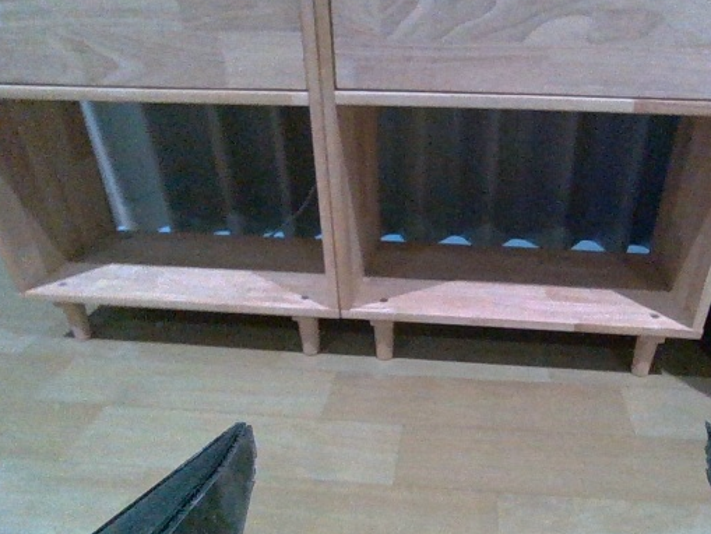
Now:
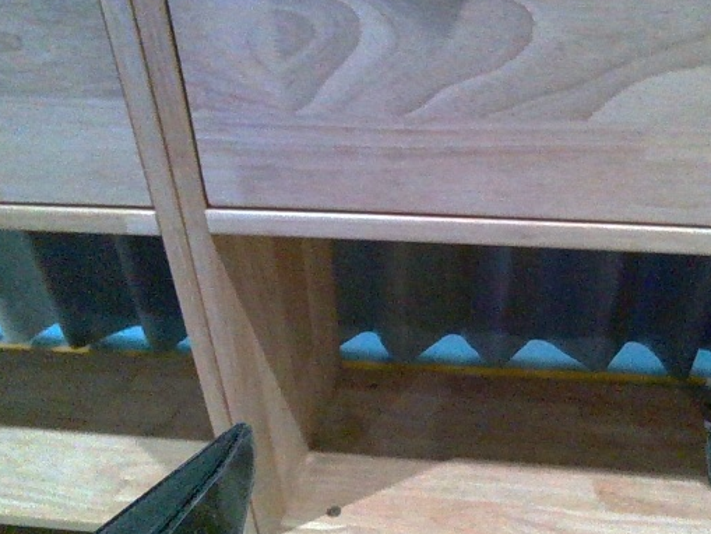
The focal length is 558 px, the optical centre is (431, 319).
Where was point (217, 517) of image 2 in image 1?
on the gripper
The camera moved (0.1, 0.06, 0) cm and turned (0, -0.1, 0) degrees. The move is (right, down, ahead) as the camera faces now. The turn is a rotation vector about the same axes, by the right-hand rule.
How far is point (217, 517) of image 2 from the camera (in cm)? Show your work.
Match in image 1: it moves with the camera, so can't triangulate
Depth by eye ≈ 8.6 cm
